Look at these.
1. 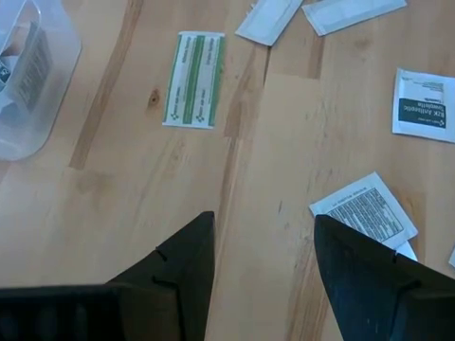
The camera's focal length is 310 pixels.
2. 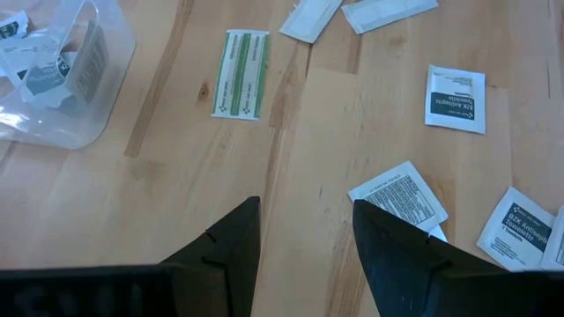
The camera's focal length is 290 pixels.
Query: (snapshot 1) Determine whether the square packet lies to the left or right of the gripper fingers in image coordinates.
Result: right
